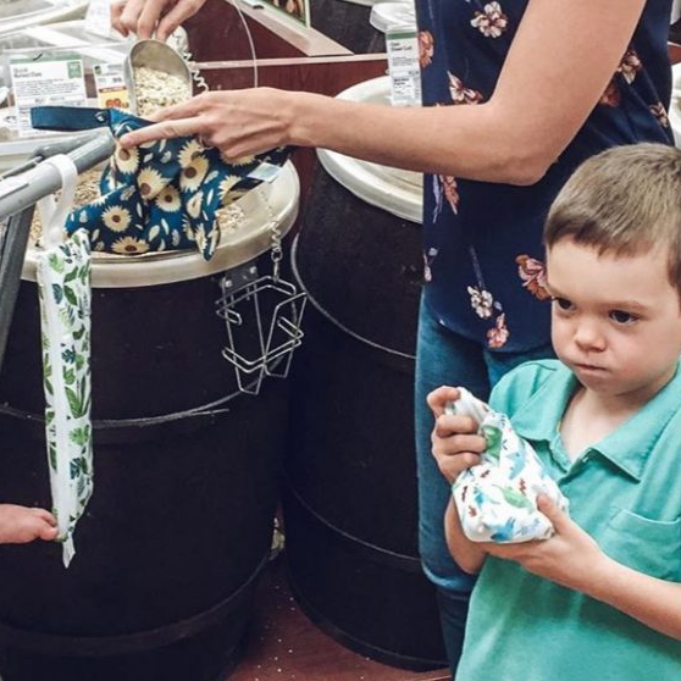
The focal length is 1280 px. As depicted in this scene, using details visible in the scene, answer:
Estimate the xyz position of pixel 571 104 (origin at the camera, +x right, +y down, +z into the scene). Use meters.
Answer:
(0.24, -0.25, 1.34)

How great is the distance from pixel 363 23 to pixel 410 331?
2074mm

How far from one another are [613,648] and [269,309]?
2.58 ft

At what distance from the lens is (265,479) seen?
2.02 m

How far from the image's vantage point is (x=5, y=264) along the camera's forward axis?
55.2 inches

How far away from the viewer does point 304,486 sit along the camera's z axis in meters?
2.23

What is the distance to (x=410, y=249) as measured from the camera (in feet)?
6.30

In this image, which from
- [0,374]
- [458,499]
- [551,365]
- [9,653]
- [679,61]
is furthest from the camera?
[679,61]

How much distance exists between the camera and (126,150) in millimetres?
1554

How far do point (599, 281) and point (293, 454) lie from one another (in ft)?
3.72

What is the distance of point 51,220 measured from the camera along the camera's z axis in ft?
4.46

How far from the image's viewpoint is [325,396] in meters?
2.10

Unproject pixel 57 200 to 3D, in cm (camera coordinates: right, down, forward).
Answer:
(-31, -15, 137)

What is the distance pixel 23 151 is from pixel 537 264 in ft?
2.10

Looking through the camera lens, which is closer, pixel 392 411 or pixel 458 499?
pixel 458 499

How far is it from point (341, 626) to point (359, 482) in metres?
0.31

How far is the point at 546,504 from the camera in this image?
115 centimetres

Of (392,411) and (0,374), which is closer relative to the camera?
(0,374)

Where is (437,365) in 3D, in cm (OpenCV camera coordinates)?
(12, 3, 165)

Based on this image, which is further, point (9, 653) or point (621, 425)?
point (9, 653)

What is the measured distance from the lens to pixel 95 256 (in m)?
1.68

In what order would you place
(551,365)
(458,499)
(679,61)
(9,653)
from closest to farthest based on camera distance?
(458,499) < (551,365) < (9,653) < (679,61)

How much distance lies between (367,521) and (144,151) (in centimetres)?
84
